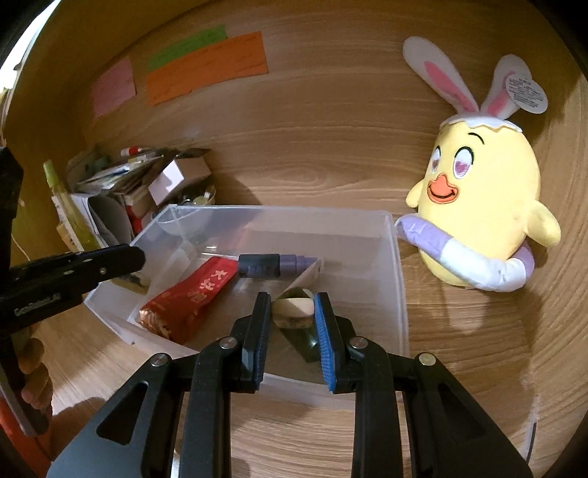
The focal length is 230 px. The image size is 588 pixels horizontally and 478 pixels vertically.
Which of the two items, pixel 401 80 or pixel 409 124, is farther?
pixel 409 124

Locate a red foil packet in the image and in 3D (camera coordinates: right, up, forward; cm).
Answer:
[191, 298], at (-10.3, -5.6, 21.7)

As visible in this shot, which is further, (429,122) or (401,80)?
(429,122)

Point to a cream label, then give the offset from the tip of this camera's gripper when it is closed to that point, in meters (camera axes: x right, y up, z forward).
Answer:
[294,313], offset (0.001, -0.001, -0.009)

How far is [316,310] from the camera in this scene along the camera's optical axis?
0.11 meters

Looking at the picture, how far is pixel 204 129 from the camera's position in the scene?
293mm

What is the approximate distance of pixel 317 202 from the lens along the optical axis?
33.2 cm

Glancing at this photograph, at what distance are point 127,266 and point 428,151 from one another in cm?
34.5

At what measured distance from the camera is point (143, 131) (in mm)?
306

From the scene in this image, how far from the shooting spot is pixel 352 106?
0.23m

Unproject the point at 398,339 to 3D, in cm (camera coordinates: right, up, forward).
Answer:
(6.0, -5.2, 10.8)

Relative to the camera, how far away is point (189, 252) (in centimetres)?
28.8

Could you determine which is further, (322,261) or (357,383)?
(322,261)

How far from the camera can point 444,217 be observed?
0.16 metres

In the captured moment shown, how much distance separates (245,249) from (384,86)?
0.26 metres

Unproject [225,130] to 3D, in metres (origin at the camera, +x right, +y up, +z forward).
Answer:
(-0.093, 0.164, 0.289)

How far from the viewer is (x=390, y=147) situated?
0.25 meters

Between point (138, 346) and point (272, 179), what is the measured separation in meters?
0.28

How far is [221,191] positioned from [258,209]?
16.3cm

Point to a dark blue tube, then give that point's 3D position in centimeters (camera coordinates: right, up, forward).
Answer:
(264, 266), at (-2.6, -2.2, 23.1)

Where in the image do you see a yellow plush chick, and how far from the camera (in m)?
(481, 221), 0.132 m
